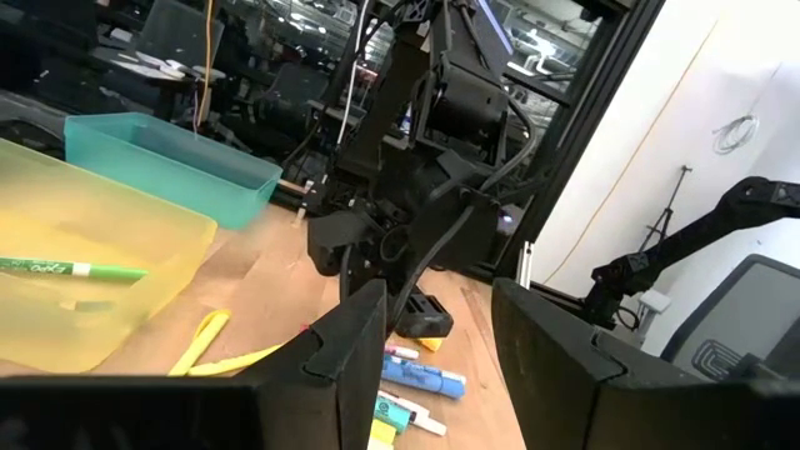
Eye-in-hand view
If a tool sweeps the green-and-white marker at (40,266) leftward in the camera image, does the green-and-white marker at (40,266) get closer to the blue marker at (406,374)?
[a] no
[b] yes
a
Counting objects from the left edge of the photo, would the blue marker at (406,374) be counted before the green-and-white marker at (40,266)?
[a] no
[b] yes
a
